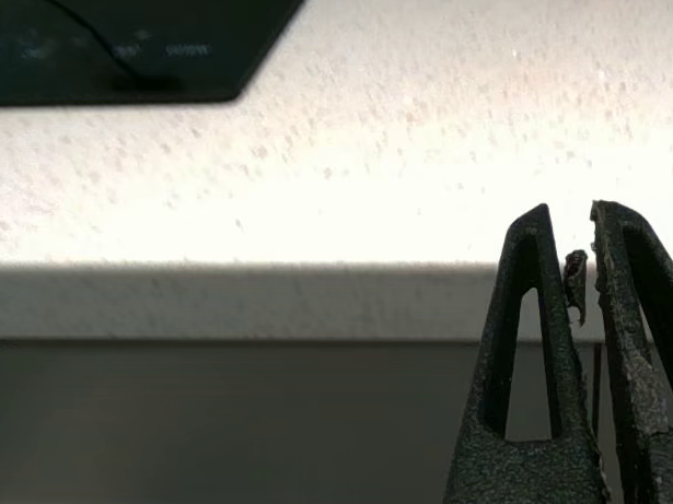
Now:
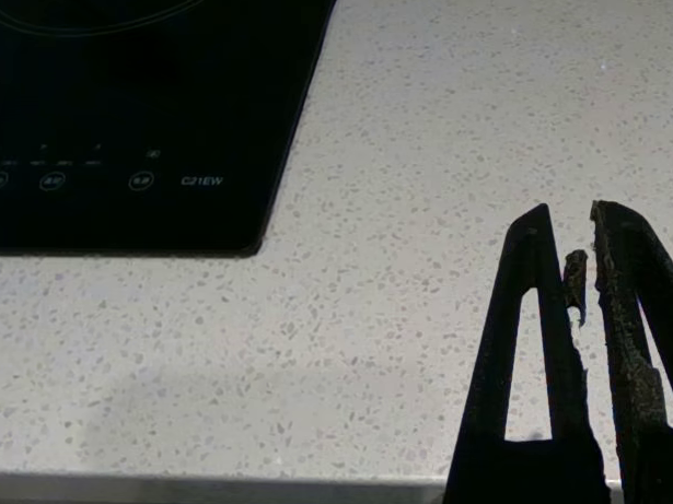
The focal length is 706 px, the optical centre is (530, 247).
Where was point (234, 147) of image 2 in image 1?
[226, 32]
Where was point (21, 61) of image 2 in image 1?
out of view
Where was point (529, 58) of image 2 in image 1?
out of view
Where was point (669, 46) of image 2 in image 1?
out of view
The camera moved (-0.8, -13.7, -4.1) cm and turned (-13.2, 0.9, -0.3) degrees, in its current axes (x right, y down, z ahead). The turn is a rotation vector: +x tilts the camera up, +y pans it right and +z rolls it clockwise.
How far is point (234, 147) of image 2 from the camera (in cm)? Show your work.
Same point in image 1: (226, 32)
Lens distortion: small
With the camera's turn undone = (226, 32) rotated by (13.2, -0.9, 0.3) degrees = (181, -167)
Shift in y = -167 - 147 = -314 px
Pixels from centre = -167 - 247 = -414 px
Depth = (focal length · move down - pixels from centre · move ahead) / shift = (706 · (-13.7) - (-414) · (-4.1)) / (-314) = (-9672.2 - 1697.4) / (-314) = -11369.6 / (-314) = 36.2 cm
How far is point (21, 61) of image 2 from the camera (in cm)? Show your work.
Same point in image 1: out of view, so can't triangulate
Depth ≈ 40.3 cm
